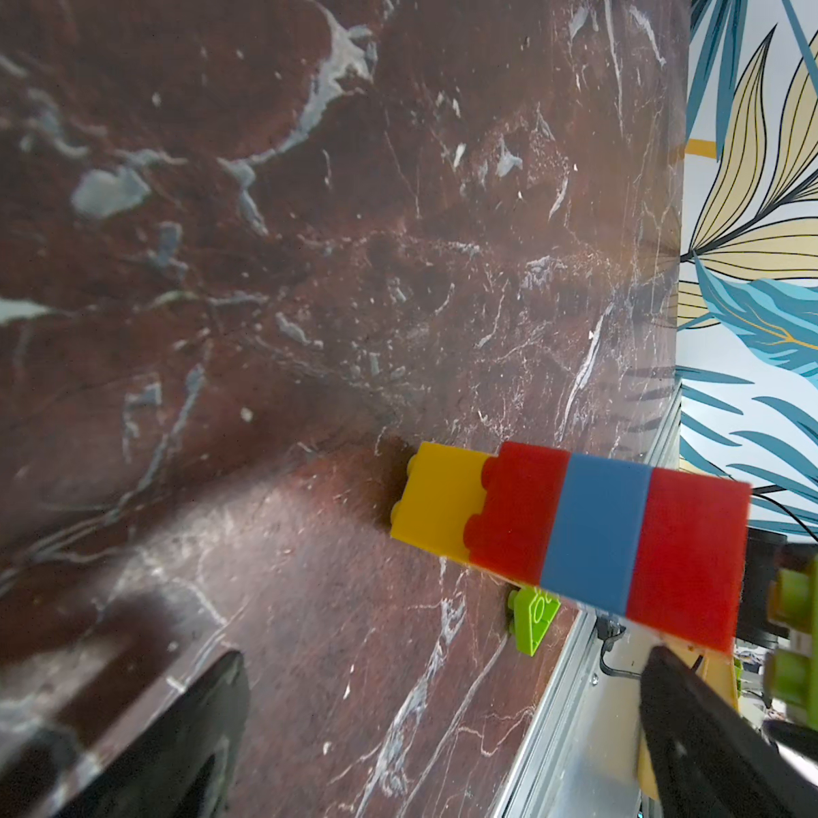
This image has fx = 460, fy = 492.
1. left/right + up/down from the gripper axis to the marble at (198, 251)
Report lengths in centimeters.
The sideways and vertical offset from the gripper's axis to the marble at (198, 251) is 5.2 cm left and 7.2 cm up.
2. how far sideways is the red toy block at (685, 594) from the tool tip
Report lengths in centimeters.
The lateral offset of the red toy block at (685, 594) from the gripper fingertips is 4.8 cm right.
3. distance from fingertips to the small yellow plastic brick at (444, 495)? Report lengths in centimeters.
Measured from the fingertips, the small yellow plastic brick at (444, 495) is 4.9 cm away.
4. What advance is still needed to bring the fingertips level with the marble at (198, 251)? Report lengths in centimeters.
The remaining forward travel before the fingers are even with the marble at (198, 251) is 3.7 cm.
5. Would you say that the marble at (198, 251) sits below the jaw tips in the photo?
No.
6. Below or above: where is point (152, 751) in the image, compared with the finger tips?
Point (152, 751) appears below the finger tips in the image.
